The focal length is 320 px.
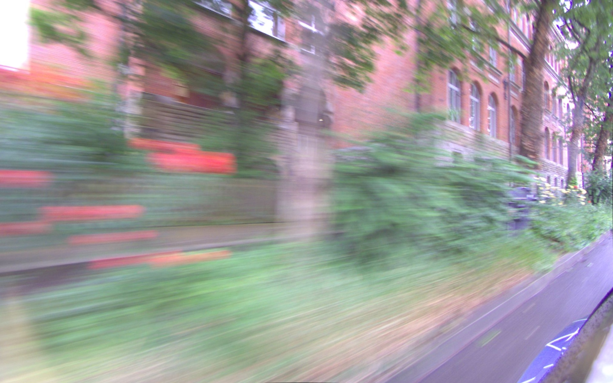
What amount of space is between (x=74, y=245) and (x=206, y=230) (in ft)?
7.33

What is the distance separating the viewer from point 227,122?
8997mm

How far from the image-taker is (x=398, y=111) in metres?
3.67

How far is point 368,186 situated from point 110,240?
445cm

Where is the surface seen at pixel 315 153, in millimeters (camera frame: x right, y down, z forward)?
(146, -361, 3490)

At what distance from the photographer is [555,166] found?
29.5 m

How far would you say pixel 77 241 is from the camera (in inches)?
203

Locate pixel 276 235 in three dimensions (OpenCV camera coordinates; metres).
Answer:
(-0.62, 1.10, 7.59)

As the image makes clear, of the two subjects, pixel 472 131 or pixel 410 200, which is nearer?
pixel 410 200

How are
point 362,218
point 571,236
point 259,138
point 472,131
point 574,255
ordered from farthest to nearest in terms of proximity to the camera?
point 472,131 > point 259,138 > point 571,236 > point 574,255 > point 362,218

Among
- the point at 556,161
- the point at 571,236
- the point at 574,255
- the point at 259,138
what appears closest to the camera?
the point at 574,255

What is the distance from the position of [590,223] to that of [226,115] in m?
11.0

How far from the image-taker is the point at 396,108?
358 centimetres

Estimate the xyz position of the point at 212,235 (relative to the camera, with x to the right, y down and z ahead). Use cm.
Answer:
(-188, 97, 664)

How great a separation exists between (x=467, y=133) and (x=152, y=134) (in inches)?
611

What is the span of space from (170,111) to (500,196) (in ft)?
41.1

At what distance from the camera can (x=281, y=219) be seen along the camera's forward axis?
8.03m

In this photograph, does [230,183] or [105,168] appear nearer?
[105,168]

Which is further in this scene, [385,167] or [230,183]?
[230,183]

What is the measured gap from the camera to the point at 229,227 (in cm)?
688

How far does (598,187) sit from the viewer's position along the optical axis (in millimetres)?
16864

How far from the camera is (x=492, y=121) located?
815 inches

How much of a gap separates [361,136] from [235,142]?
5.44 metres
